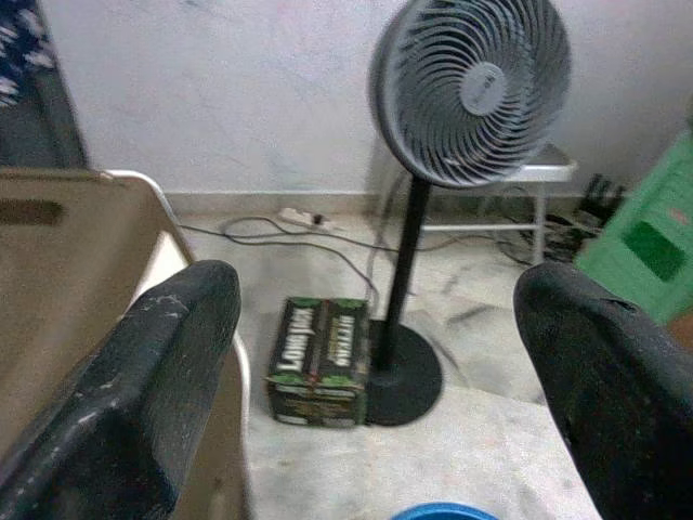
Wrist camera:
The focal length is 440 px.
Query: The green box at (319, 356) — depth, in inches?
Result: Roughly 33.4 in from the viewpoint.
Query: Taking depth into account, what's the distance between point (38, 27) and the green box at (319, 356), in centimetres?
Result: It's about 83.9 cm.
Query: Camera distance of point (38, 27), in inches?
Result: It's about 33.5 in away.
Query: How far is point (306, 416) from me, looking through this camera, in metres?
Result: Roughly 0.865 m from the viewpoint.
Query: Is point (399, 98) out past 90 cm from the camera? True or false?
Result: False
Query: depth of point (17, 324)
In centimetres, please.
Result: About 18.3 cm from the camera.
